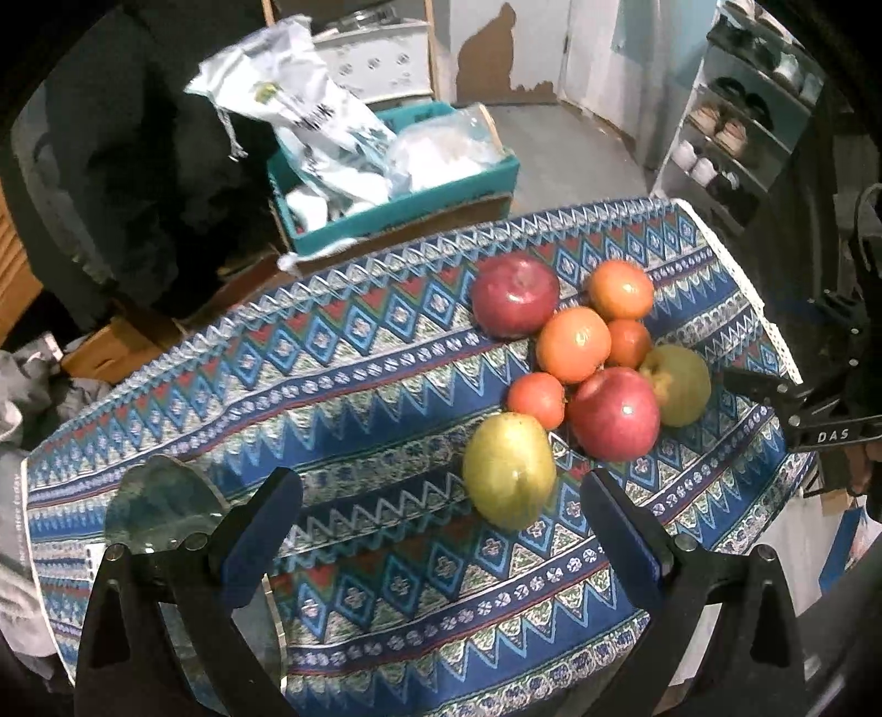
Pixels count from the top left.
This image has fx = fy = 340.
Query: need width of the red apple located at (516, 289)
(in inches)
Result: 2.8 inches.
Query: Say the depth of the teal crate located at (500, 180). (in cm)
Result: 43.5 centimetres.
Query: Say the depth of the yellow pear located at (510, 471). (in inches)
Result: 7.5 inches.
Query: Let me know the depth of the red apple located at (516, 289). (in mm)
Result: 243 millimetres.
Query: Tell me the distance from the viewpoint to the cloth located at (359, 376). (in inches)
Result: 10.6 inches.
